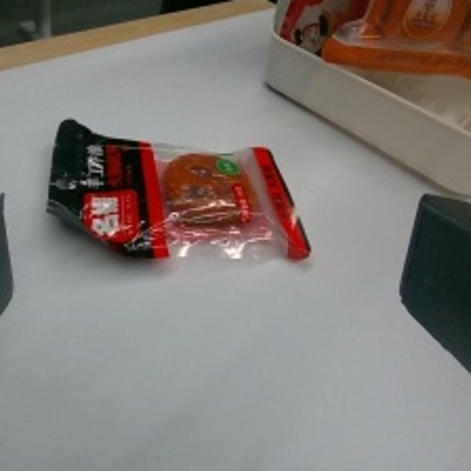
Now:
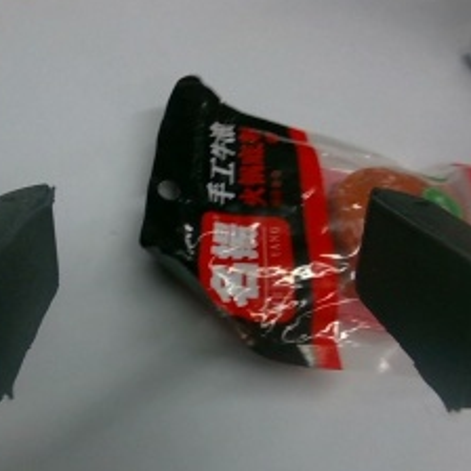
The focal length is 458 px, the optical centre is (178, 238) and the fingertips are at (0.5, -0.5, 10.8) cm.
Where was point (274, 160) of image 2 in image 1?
[127, 160]
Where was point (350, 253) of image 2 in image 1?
[173, 203]
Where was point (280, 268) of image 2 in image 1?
[131, 215]
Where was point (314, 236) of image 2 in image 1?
[151, 197]
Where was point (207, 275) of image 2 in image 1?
[89, 224]
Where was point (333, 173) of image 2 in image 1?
[163, 162]
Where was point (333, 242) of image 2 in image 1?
[163, 199]
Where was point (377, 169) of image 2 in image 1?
[187, 155]
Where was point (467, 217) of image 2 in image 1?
[248, 173]
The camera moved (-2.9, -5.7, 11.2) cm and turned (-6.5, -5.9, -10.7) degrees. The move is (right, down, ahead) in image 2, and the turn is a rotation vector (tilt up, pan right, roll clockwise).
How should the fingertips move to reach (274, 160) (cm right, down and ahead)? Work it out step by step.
In image 1: (127, 160)
Lens distortion: small
With the camera's turn undone = (127, 160) rotated by (6.5, 5.9, 10.7) degrees = (194, 102)
Disparity in x = 194 - 274 = -80 px
Pixels from centre = 194 - 178 = 16 px
Depth = (focal length · move right - pixels from centre · move ahead) / disparity = (458 · (-2.9) - 16 · 11.2) / (-80) = (-1328.2 - 179.2) / (-80) = -1507.4 / (-80) = 18.8 cm
Right of the camera = (x - centre x) · depth / focal length = (274 - 178) · 18.8 / 458 = 3.9 cm
Down from the camera = (y - centre y) · depth / focal length = (160 - 238) · 18.8 / 458 = -3.2 cm
From the fingertips = (right, down, depth) - fingertips = (3.9, -3.2, 18.8) - (0.5, -0.5, 10.8) = (3.4, -2.7, 8.0) cm
Between the fingers? no
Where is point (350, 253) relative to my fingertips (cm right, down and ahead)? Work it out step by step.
In image 1: (173, 203)
Lens distortion: small
With the camera's turn undone = (173, 203) rotated by (6.5, 5.9, 10.7) degrees = (232, 154)
Disparity in x = 232 - 350 = -118 px
Pixels from centre = 232 - 178 = 54 px
Depth = (focal length · move right - pixels from centre · move ahead) / disparity = (458 · (-2.9) - 54 · 11.2) / (-118) = (-1328.2 - 604.8) / (-118) = -1933 / (-118) = 16.4 cm
Right of the camera = (x - centre x) · depth / focal length = (350 - 178) · 16.4 / 458 = 6.2 cm
Down from the camera = (y - centre y) · depth / focal length = (253 - 238) · 16.4 / 458 = 0.5 cm
From the fingertips = (right, down, depth) - fingertips = (6.2, 0.5, 16.4) - (0.5, -0.5, 10.8) = (5.7, 1.0, 5.6) cm
Between the fingers? no
